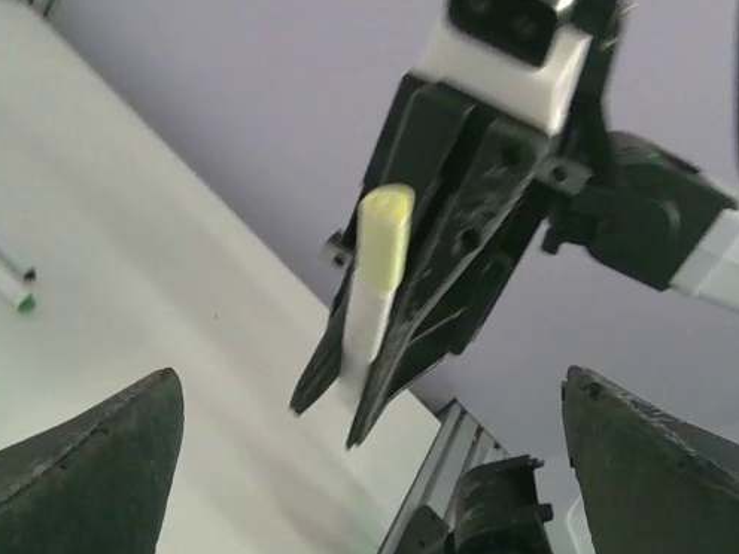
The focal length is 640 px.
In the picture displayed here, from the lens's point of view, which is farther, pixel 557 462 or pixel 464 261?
pixel 557 462

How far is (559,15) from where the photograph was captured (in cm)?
21.2

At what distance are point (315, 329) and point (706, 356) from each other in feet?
1.423

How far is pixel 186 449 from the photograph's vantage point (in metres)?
0.470

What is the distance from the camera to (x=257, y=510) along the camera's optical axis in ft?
1.552

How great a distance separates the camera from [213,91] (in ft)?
2.592

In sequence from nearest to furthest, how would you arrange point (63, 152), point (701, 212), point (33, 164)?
point (701, 212) < point (33, 164) < point (63, 152)

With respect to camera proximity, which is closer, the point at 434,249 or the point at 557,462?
the point at 434,249

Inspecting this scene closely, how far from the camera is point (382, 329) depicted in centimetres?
20.0

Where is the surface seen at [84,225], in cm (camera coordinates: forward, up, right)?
(57.0, 4.5, -25.2)

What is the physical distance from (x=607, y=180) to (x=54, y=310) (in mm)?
396

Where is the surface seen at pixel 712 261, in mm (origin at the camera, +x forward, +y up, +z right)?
(323, 8, 175)

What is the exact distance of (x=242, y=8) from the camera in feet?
2.473

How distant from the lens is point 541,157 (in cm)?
22.6

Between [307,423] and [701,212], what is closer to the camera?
[701,212]

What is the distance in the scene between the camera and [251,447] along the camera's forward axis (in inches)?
20.26

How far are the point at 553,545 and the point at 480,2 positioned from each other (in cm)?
35.5

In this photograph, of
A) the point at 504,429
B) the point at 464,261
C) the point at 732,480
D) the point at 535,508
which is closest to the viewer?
the point at 732,480

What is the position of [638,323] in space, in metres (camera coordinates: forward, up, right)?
(0.709, -0.053, 0.301)

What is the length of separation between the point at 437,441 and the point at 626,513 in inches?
24.25

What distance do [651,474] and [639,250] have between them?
0.808 ft

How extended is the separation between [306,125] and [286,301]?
214 mm

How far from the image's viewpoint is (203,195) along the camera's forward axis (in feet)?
2.451
